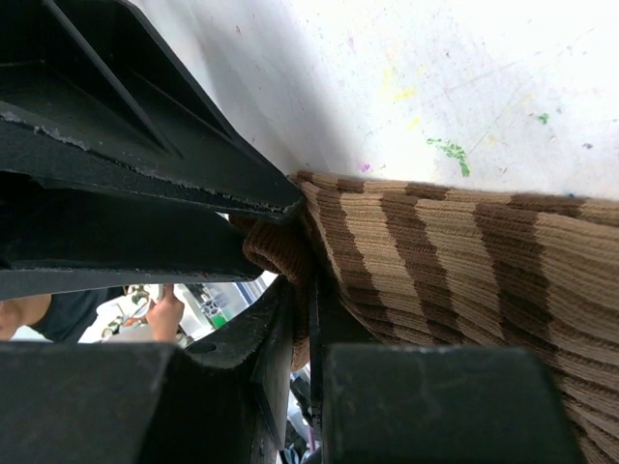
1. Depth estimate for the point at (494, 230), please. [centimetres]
Around 6.6 centimetres.
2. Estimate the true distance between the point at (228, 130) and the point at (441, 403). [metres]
Around 0.100 metres.
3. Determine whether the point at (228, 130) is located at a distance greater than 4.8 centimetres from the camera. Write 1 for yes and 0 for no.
1
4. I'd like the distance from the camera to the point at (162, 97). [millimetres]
Around 113 millimetres.
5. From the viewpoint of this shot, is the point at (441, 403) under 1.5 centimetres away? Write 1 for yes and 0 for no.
0
